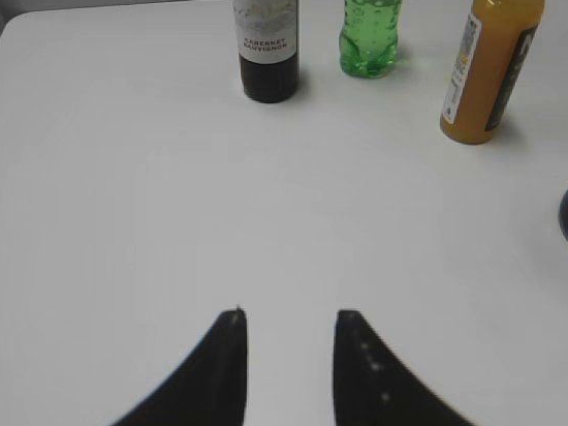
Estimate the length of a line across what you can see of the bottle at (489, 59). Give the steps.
True size ≈ 5.1 cm
Edge pixels: (460, 49), (519, 69)
Size in the image = √((519 - 460)² + (69 - 49)²) = 62 px
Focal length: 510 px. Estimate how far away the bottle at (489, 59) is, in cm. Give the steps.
Distance from the camera = focal length × true size / size in the image = 510 × 5.1 / 62 = 42.0 cm
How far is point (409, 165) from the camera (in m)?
0.47
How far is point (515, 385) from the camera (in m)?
0.34
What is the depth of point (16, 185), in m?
0.49
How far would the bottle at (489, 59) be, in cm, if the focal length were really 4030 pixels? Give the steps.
Distance from the camera = focal length × true size / size in the image = 4030 × 5.1 / 62 = 331.5 cm
